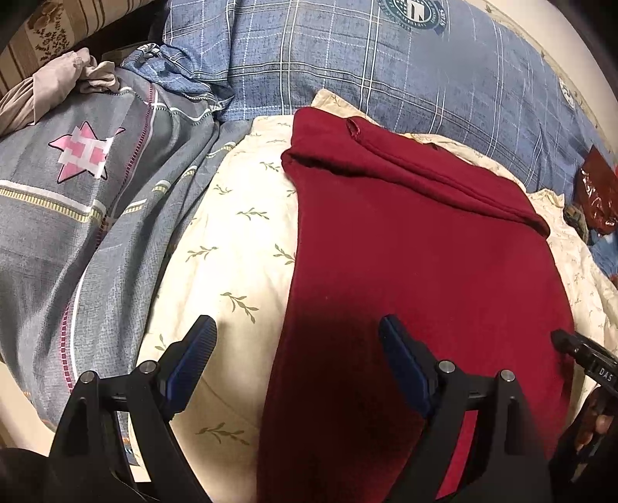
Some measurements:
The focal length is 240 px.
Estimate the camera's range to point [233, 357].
116 mm
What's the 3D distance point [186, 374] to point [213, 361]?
42 mm
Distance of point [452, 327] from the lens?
120 mm
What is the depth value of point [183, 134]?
288 mm
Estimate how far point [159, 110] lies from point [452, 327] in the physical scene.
406 mm
